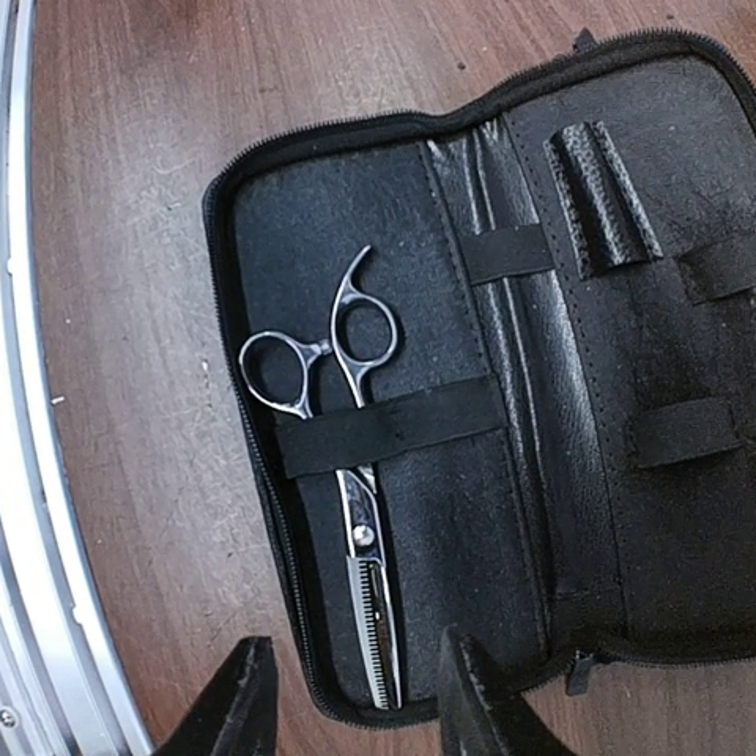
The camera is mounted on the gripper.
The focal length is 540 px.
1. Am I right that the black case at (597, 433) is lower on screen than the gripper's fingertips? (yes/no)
no
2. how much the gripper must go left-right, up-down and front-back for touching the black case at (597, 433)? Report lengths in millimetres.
right 84 millimeters, up 0 millimeters, forward 85 millimeters
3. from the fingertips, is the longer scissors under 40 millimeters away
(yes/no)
no
